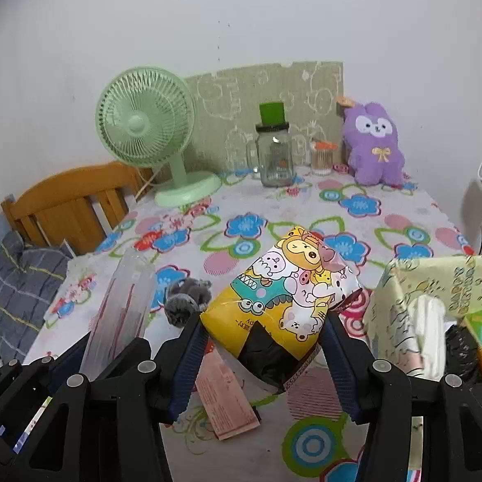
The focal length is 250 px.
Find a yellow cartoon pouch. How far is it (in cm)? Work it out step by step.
Position in the image: (269, 317)
Endpoints: (246, 269), (318, 334)
Span in pixels = sqrt((318 - 246)^2 + (334 - 269)^2) = 97 px
Real span ≈ 4.3 cm
Depth = focal length * real span / span in pixels = 250 * 4.3 / 97 = 11.1 cm
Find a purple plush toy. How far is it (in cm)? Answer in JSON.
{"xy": [376, 159], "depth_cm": 48.1}
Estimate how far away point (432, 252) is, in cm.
32.4
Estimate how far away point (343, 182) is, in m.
0.537
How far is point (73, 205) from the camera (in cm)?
73.0
